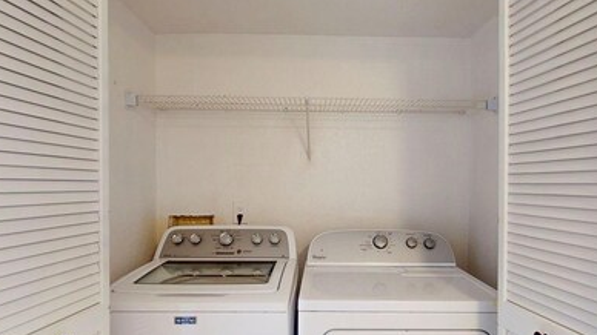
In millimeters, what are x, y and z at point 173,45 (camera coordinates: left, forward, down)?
(769, 2584, -753)

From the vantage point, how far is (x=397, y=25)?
232 cm

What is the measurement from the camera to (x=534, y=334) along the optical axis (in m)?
1.16

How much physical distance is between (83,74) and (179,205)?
1332mm

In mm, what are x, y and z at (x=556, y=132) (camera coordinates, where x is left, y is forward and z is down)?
(-744, 1109, -98)

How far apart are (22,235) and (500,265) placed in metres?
1.46

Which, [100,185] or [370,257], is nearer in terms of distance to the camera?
[100,185]

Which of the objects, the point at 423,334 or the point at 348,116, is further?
the point at 348,116

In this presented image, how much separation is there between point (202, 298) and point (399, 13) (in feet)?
5.68

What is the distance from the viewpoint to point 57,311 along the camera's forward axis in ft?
3.88

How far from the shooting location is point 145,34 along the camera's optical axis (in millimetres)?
2446

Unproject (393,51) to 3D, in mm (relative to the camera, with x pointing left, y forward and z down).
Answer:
(-601, 2507, -721)

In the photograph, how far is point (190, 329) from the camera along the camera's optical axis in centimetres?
153

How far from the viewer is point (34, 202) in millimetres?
1105

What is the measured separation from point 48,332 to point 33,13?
87 cm

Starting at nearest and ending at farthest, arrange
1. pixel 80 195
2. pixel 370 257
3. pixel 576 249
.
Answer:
1. pixel 576 249
2. pixel 80 195
3. pixel 370 257

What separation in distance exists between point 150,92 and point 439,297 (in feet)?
6.51

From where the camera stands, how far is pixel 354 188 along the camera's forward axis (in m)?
2.51

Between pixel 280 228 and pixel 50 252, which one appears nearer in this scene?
pixel 50 252

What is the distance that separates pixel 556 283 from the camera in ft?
3.55

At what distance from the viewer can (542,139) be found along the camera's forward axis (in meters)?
1.16

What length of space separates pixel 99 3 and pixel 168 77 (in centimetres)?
116

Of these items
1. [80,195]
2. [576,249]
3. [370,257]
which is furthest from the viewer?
[370,257]
